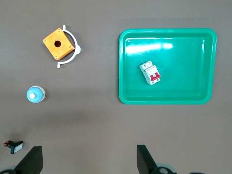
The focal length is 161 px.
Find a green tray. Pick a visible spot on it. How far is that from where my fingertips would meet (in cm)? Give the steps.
Where the fingertips would meet: at (89, 148), depth: about 16.4 cm
Green tray: at (126, 93), depth: about 60.1 cm
Ahead = object depth - fingertip depth = 60.1 - 16.4 = 43.7 cm
Right of the fingertips: about 10.9 cm
Down from the fingertips: about -4.6 cm
Total distance = sqrt(ahead^2 + right^2 + down^2) = sqrt(43.7^2 + 10.9^2 + (-4.6)^2) = 45.3 cm
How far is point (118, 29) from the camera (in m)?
0.568
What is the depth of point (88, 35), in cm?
57.4
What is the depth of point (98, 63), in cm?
58.8
